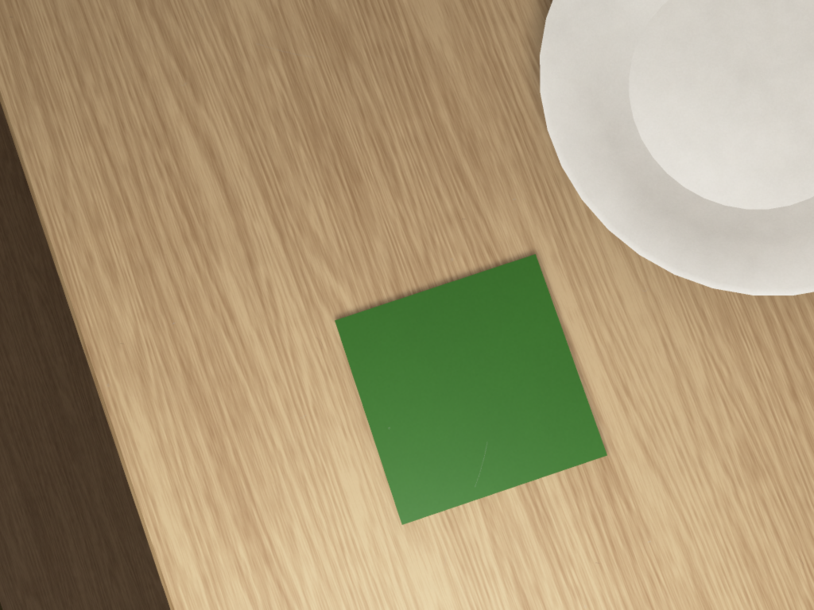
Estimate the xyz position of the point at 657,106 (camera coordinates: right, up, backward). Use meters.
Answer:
(0.114, 0.090, -0.594)

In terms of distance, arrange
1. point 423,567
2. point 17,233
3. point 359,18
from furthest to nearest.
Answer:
point 17,233 > point 359,18 > point 423,567

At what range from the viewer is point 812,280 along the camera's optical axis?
56.3 centimetres

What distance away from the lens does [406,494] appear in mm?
570

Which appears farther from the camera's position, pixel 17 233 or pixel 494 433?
pixel 17 233

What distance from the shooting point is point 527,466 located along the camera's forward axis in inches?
22.49

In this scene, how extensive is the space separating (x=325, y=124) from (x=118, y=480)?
27.84 inches

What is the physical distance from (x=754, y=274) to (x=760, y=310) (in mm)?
25

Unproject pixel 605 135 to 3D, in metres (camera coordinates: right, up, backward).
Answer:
(0.088, 0.076, -0.585)

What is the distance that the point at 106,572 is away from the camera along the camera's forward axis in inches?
47.50

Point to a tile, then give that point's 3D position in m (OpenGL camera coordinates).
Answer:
(470, 389), at (0.028, -0.037, -0.576)

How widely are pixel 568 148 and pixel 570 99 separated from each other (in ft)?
0.079

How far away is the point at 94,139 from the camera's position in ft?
1.960

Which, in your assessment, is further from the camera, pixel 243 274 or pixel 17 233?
pixel 17 233

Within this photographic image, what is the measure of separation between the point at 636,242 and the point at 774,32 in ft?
0.409

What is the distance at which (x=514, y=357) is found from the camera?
57.9 cm

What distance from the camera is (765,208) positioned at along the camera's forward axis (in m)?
0.587

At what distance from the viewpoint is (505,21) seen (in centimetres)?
60.5
